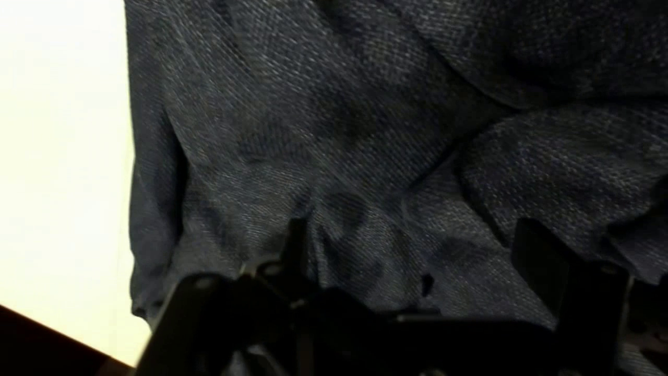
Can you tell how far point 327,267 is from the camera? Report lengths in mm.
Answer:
324 mm
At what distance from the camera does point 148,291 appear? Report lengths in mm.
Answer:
443 mm
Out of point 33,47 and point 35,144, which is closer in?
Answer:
Point 33,47
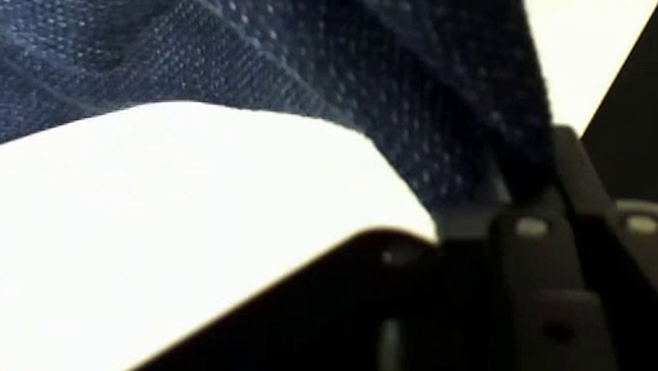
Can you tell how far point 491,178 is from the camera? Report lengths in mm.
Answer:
156 mm
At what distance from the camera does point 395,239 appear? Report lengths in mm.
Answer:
123 mm
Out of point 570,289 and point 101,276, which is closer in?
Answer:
Point 570,289
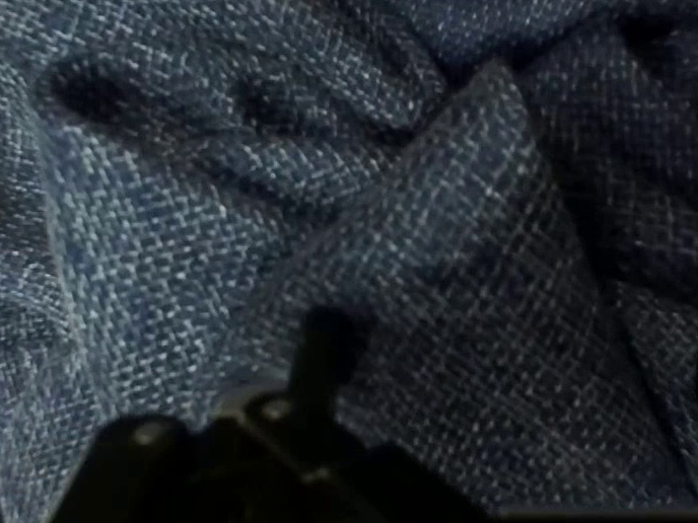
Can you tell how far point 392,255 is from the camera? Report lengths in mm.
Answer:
152 mm
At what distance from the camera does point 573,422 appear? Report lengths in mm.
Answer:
160 mm
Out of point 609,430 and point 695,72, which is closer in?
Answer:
Point 609,430
